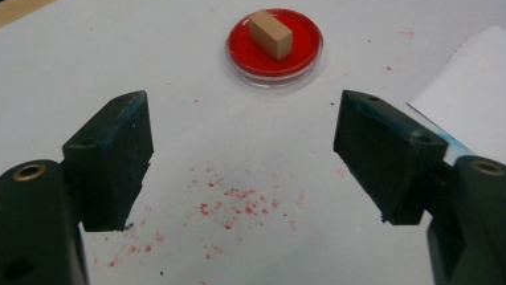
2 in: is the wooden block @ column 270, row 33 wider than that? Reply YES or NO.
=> NO.
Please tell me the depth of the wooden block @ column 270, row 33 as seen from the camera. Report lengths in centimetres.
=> 21.1 cm.
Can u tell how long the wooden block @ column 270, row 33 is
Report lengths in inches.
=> 1.6 in.
